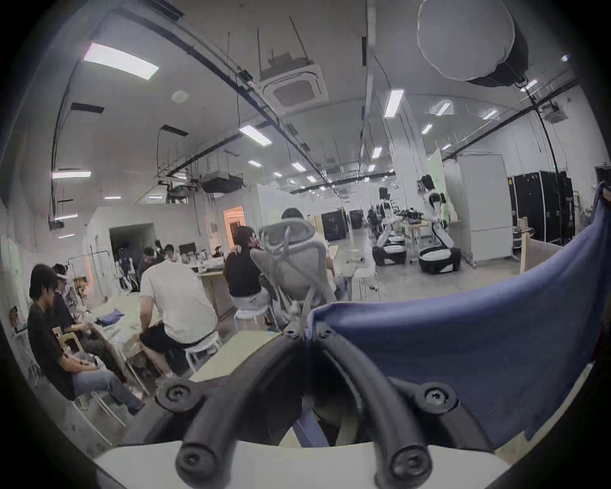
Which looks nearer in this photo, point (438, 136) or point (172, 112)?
point (172, 112)

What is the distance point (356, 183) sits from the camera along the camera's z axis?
6990mm

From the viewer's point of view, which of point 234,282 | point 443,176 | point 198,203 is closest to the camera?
point 234,282

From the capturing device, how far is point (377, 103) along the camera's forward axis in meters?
4.524

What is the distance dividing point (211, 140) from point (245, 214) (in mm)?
3092

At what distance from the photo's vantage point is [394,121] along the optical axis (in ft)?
14.580

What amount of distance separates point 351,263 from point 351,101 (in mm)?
5171

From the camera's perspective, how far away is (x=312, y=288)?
3.700 feet

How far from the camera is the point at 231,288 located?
4.855 ft

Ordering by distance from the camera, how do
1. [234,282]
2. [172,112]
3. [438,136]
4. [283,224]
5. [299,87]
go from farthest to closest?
[438,136], [172,112], [299,87], [234,282], [283,224]

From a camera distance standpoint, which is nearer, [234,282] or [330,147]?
[234,282]

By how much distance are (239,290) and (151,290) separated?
0.728m

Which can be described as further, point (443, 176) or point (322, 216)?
point (322, 216)

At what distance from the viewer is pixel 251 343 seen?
0.968 m

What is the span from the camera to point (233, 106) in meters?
3.978

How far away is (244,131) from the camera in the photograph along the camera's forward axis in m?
3.338

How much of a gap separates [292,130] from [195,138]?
11.877 ft

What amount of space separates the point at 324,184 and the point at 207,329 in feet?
23.905

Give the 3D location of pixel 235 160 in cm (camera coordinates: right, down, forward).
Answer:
(-296.6, -356.1, 676.3)

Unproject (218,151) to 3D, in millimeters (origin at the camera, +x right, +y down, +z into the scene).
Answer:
(-3499, -3747, 6128)

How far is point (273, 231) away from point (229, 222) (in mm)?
6550

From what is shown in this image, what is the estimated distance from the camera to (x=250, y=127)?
10.606ft

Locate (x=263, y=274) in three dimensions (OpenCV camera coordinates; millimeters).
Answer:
(-290, 202, 1220)
